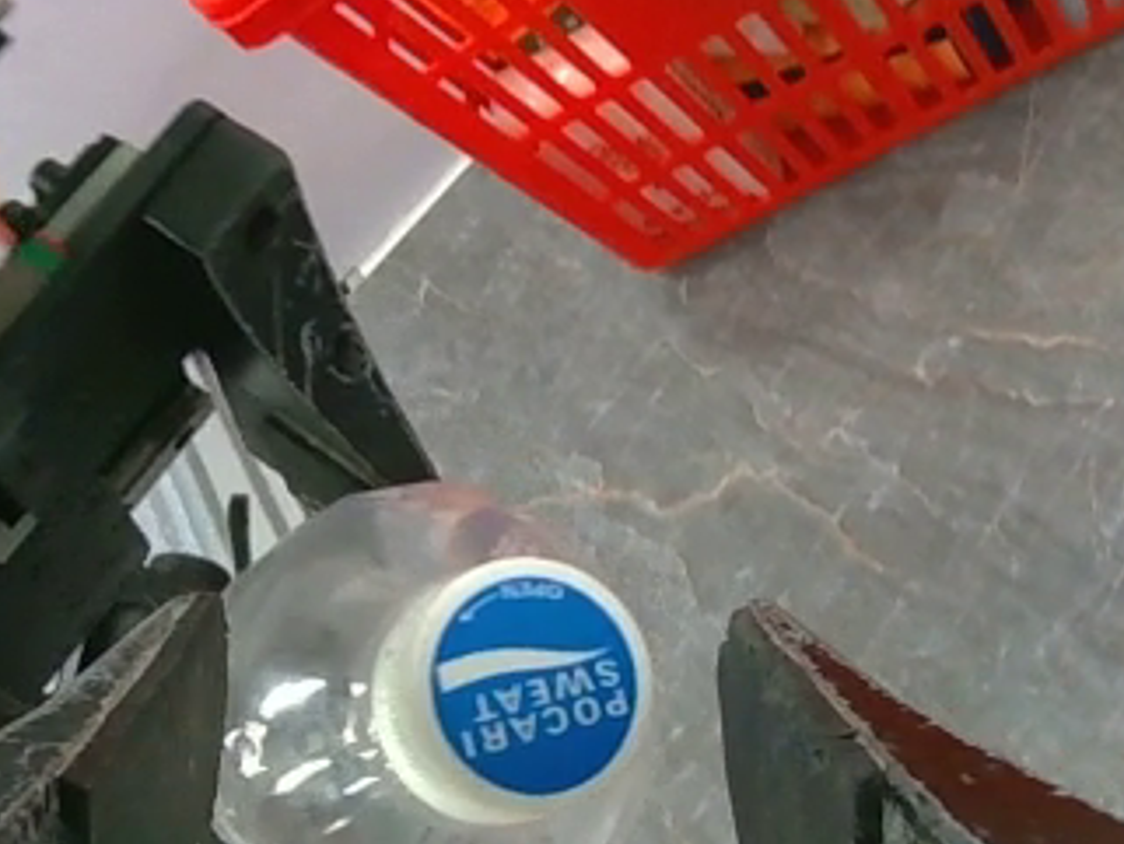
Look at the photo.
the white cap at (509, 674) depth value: 15.2 centimetres
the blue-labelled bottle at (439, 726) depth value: 14.9 centimetres
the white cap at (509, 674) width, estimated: 3.2 centimetres
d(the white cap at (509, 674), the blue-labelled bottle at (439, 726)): 1.0 centimetres
